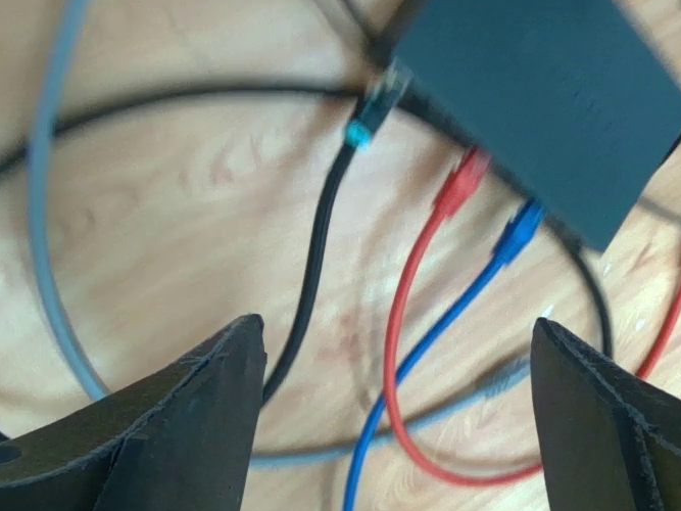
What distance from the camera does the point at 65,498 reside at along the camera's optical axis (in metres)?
0.064

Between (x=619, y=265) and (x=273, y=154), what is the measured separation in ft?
0.737

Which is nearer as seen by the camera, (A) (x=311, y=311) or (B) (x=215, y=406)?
(B) (x=215, y=406)

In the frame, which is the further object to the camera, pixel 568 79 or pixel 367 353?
pixel 367 353

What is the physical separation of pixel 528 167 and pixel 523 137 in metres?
0.014

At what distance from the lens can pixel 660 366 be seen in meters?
0.428

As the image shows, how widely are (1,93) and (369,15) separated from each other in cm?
14.8

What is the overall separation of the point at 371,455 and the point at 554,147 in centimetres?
18.7

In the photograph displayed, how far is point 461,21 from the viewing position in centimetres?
27.5

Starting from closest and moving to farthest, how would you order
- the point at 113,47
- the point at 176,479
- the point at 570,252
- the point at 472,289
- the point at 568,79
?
1. the point at 176,479
2. the point at 113,47
3. the point at 568,79
4. the point at 472,289
5. the point at 570,252

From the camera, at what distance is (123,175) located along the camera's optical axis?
0.892ft

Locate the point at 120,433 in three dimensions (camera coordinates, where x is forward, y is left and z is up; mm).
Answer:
(84, 27, -22)

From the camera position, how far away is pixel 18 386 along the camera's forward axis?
28.0 cm

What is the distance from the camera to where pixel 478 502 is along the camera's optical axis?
1.304 feet

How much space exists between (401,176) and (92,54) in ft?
0.465

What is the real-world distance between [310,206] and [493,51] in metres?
0.106

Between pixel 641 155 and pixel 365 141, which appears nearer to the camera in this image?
pixel 365 141

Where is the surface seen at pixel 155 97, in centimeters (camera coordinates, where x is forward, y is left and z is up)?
(26.8, 7.2, 6.2)

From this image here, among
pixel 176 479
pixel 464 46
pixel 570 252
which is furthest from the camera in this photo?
pixel 570 252

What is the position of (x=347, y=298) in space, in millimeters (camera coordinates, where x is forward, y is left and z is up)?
(325, -4, -21)

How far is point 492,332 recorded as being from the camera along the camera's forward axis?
36.5cm

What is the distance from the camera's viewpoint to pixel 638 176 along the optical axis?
33.4 cm

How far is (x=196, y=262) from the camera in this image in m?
0.293
